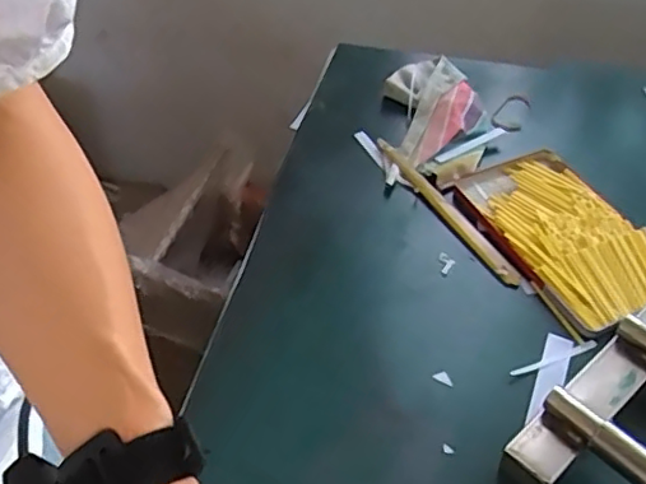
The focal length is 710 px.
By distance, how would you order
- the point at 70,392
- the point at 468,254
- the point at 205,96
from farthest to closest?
the point at 205,96
the point at 468,254
the point at 70,392

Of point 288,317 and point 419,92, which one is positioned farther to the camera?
point 419,92

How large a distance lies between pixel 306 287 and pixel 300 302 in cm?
2.0

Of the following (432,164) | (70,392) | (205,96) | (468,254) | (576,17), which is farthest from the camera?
(205,96)

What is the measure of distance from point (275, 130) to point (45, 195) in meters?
1.398

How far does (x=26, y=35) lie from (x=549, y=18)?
1.365 metres

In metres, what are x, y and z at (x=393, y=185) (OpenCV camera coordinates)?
(0.067, -0.054, 0.677)

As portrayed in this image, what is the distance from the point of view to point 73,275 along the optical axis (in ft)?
0.972

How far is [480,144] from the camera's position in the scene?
27.79 inches

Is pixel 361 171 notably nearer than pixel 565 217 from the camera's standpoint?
No

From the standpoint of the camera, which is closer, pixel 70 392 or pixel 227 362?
pixel 70 392

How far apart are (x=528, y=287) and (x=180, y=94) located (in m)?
1.259

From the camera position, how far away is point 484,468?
48.5 centimetres

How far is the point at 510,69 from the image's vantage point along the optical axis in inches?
31.92

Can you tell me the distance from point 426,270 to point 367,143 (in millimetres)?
168

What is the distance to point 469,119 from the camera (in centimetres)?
74.0

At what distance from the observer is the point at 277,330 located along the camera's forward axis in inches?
21.96

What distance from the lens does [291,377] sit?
0.526 metres

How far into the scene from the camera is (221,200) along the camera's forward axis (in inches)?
52.78

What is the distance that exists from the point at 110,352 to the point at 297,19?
68.09 inches

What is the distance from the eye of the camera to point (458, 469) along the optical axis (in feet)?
1.593

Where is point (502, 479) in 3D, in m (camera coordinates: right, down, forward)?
(0.123, 0.163, 0.480)

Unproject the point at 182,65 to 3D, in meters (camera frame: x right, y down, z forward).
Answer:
(-0.335, -0.422, 1.712)
